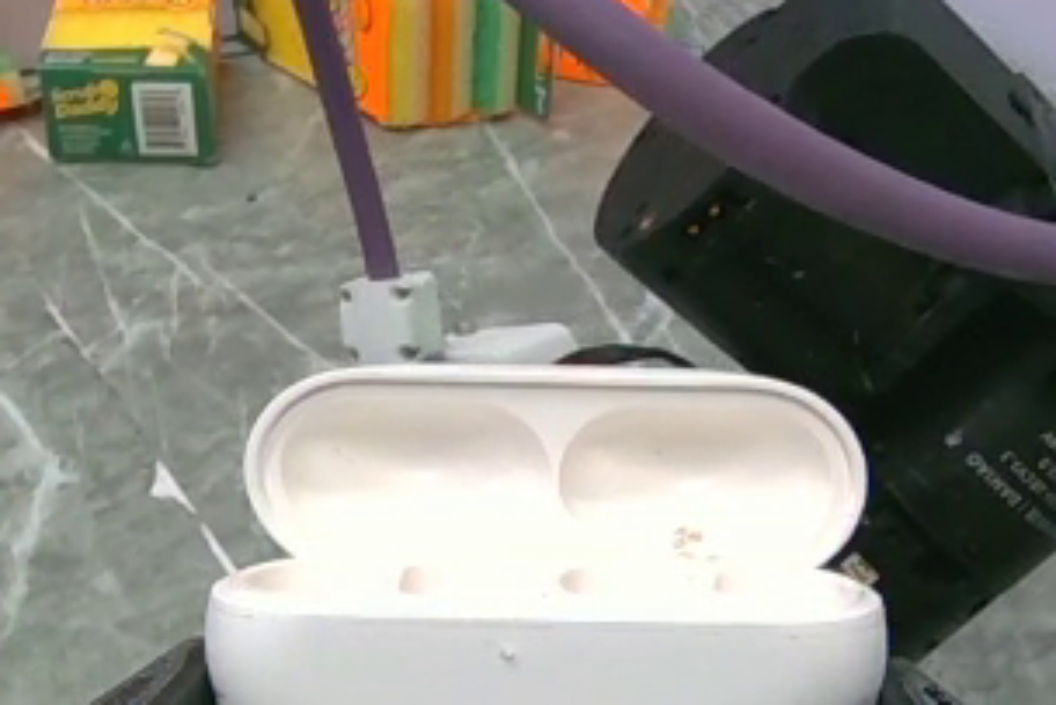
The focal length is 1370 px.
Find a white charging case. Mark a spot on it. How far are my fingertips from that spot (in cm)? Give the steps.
Where the fingertips would meet: at (559, 681), depth ≈ 14.9 cm
White charging case: at (554, 616), depth ≈ 12.5 cm
Forward = object depth - fingertip depth = 12.5 - 14.9 = -2.4 cm
Right of the fingertips ≈ 0.0 cm
Down from the fingertips ≈ -0.9 cm
Distance = √(forward² + right² + down²) = √((-2.4)² + 0.0² + (-0.9)²) = 2.6 cm
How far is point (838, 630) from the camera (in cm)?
12.7
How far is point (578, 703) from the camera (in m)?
0.126
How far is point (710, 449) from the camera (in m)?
0.148
